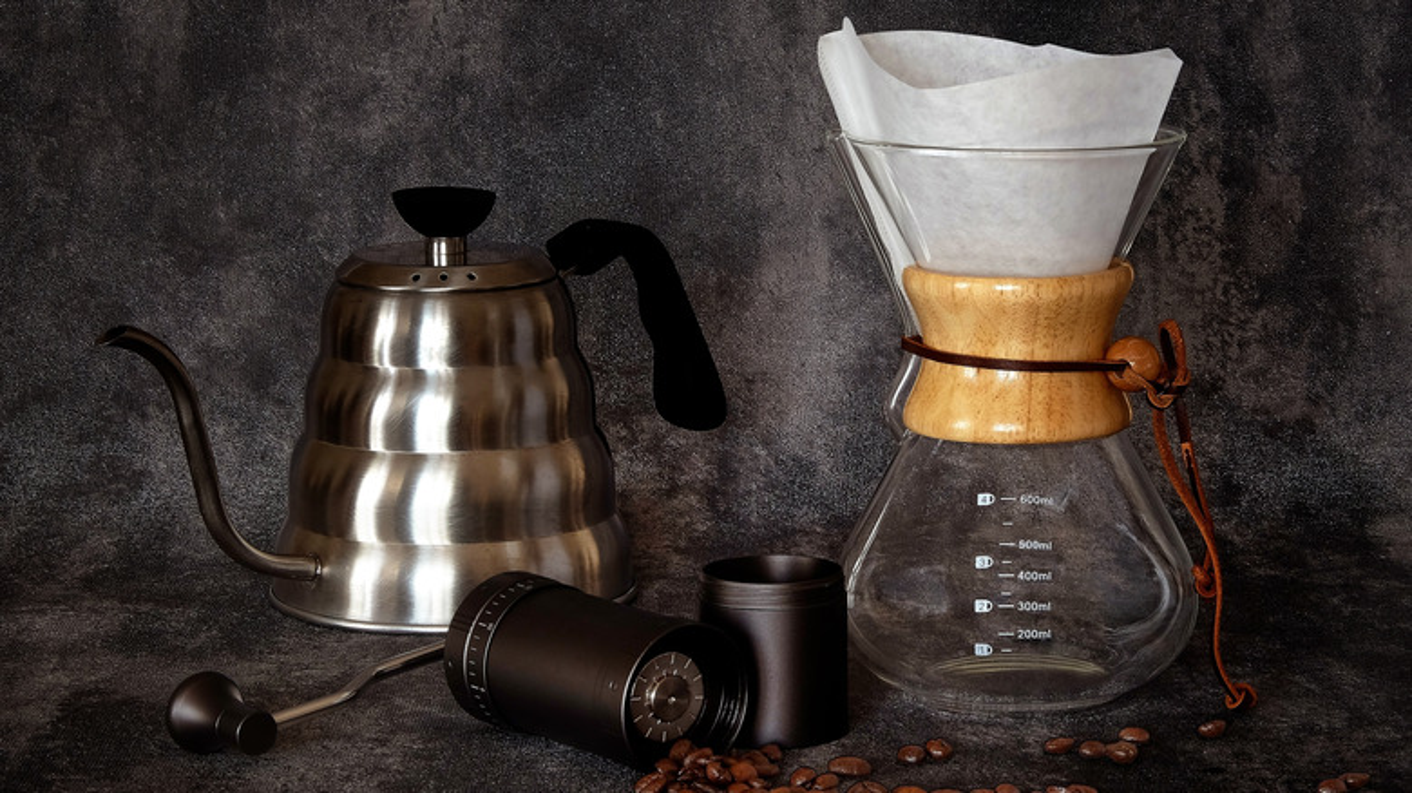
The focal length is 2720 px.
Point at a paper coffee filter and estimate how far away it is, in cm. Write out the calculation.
Position in the image: (996, 147)
Endpoints: (837, 114), (1141, 172)
Span in the image = √((1141 - 837)² + (172 - 114)²) = 309 px
Physical span ≈ 11.1 cm
Distance from the camera = focal length × physical span / span in the image = 2720 × 11.1 / 309 = 97.7 cm
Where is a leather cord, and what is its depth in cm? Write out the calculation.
Position in the image: (1170, 455)
Endpoints: (1083, 361), (1257, 697)
Span in the image = √((1257 - 1083)² + (697 - 361)²) = 378 px
Physical span ≈ 14.1 cm
Distance from the camera = focal length × physical span / span in the image = 2720 × 14.1 / 378 = 101.5 cm
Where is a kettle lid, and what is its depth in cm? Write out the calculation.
Position in the image: (446, 248)
Endpoints: (350, 256), (547, 257)
Span in the image = √((547 - 350)² + (257 - 256)²) = 197 px
Physical span ≈ 8.1 cm
Distance from the camera = focal length × physical span / span in the image = 2720 × 8.1 / 197 = 111.8 cm
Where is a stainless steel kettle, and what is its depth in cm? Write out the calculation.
Position in the image: (453, 420)
Endpoints: (241, 562), (676, 274)
Span in the image = √((676 - 241)² + (562 - 274)²) = 522 px
Physical span ≈ 21.3 cm
Distance from the camera = focal length × physical span / span in the image = 2720 × 21.3 / 522 = 111.0 cm
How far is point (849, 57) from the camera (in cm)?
99.5
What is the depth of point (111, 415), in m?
1.297
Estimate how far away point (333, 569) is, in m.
1.115
